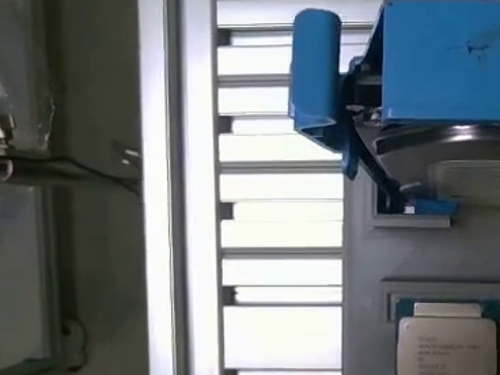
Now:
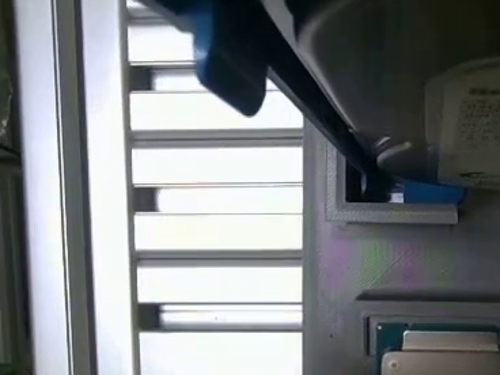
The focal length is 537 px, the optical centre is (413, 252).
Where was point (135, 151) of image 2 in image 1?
[221, 176]
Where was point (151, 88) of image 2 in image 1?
[232, 131]
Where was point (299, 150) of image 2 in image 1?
[340, 176]
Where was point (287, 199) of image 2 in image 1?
[331, 210]
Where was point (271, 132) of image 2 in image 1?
[318, 162]
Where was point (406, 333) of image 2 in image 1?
[416, 304]
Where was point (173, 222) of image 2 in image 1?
[249, 227]
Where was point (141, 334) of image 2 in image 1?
[225, 309]
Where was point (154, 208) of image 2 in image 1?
[232, 217]
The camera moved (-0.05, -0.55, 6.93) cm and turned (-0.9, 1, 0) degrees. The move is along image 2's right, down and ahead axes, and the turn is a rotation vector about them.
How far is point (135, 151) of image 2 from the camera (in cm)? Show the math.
Match in image 1: (221, 176)
Lens distortion: small
With the camera's turn undone = (221, 176) rotated by (0.9, -1, 0) degrees = (210, 167)
Parallax in x = 210 − 135 = 75 px
Pixels from centre = 210 − 413 = -203 px
Depth = (focal length × move right − pixels from centre × move ahead) / parallax = (537 × (-0.05) − (-203) × 6.93) / 75 = (-26.85 − (-1406.79)) / 75 = 1379.94 / 75 = 18.4 cm
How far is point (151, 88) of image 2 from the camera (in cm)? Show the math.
Match in image 1: (232, 131)
Lens distortion: small
With the camera's turn undone = (232, 131) rotated by (0.9, -1, 0) degrees = (221, 121)
Parallax in x = 221 − 151 = 70 px
Pixels from centre = 221 − 413 = -192 px
Depth = (focal length × move right − pixels from centre × move ahead) / parallax = (537 × (-0.05) − (-192) × 6.93) / 70 = (-26.85 − (-1330.56)) / 70 = 1303.71 / 70 = 18.6 cm
